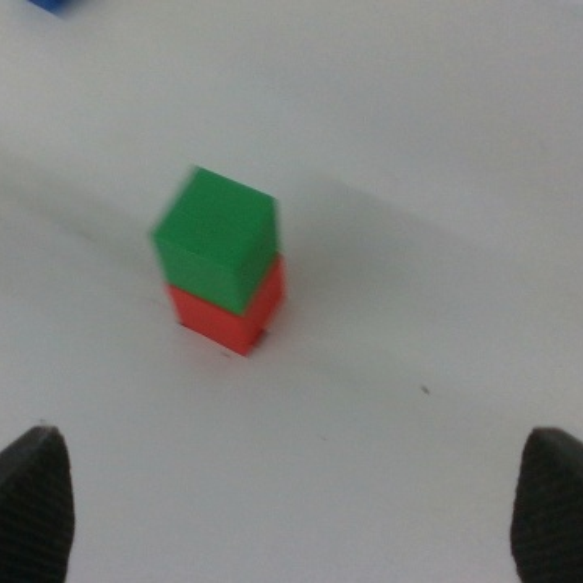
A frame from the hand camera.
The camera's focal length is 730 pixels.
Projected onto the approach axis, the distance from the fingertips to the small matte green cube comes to 268 mm.
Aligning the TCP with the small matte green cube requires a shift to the left.
